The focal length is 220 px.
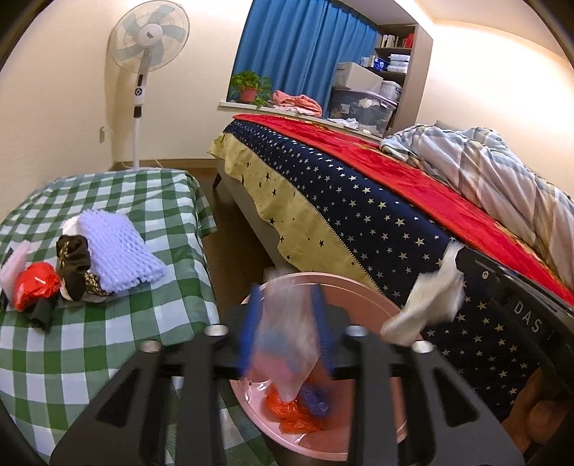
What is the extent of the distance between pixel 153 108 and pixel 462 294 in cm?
159.5

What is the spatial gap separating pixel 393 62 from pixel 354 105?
0.90 metres

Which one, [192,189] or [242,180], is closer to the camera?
[192,189]

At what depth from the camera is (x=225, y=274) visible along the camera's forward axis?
28.54 inches

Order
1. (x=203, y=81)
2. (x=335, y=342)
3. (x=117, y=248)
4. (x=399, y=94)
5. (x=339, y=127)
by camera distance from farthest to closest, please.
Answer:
(x=399, y=94) → (x=339, y=127) → (x=203, y=81) → (x=117, y=248) → (x=335, y=342)

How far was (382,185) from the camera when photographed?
324mm

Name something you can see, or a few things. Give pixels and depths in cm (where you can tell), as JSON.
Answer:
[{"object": "clear plastic bag", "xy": [287, 344]}, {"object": "pink bin", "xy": [362, 286], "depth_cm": 30.3}, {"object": "standing fan", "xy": [143, 72], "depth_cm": 74.1}, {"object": "green checked table", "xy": [107, 344]}]

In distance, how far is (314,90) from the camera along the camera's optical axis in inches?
80.94

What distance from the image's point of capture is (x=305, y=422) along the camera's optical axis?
284 millimetres

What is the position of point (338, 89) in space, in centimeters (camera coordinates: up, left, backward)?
(160.9, -56.7, -202.1)

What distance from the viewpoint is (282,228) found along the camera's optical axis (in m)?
0.50

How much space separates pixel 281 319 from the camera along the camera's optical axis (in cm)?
12.7

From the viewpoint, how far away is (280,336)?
0.416 feet

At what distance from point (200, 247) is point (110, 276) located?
0.14m

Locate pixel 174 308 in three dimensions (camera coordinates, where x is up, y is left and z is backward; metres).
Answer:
(-0.070, 0.108, -0.183)

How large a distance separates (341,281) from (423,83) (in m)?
2.87

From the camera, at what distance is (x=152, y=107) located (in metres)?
1.02

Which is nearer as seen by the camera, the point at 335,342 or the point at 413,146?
the point at 335,342
